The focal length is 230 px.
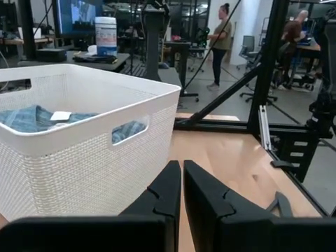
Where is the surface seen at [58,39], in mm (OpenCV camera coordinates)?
(-527, -412, 1065)

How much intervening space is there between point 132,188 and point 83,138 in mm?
171

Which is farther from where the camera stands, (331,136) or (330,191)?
(330,191)

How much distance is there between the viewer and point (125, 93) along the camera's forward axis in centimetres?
50.8

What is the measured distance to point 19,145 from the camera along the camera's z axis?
0.706 ft

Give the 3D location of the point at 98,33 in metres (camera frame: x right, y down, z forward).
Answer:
(-0.376, -0.499, 1.206)

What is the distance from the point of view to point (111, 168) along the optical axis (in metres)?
0.319

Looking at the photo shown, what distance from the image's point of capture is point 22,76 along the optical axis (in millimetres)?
512

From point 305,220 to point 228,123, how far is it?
2.771ft

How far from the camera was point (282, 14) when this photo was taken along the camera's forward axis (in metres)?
0.687

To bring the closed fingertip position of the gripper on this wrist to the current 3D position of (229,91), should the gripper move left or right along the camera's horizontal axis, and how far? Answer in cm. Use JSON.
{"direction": "right", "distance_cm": 19.6}

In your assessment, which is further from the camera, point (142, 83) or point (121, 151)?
point (142, 83)

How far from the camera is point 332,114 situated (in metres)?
0.794

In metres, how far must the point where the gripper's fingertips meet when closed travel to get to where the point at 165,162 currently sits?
0.372

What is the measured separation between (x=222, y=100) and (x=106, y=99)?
1.308ft

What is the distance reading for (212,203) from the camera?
0.214ft

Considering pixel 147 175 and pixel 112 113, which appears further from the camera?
pixel 147 175

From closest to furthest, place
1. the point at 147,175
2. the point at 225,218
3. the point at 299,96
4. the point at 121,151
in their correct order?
the point at 225,218
the point at 121,151
the point at 147,175
the point at 299,96

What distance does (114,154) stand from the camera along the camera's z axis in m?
0.313

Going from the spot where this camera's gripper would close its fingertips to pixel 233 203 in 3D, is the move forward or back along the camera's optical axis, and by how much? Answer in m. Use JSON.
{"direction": "back", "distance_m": 0.045}

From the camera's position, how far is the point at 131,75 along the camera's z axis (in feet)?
3.677

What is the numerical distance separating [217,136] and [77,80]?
1.531ft

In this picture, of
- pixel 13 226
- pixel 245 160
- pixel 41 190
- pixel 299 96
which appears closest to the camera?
pixel 13 226

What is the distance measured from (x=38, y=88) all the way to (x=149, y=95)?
11.64 inches

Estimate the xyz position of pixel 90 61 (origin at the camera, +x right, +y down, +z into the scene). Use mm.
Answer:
(-399, -330, 1142)

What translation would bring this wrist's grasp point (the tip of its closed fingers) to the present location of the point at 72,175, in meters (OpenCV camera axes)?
(-0.117, 0.038, 0.150)

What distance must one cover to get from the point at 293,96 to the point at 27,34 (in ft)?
18.008
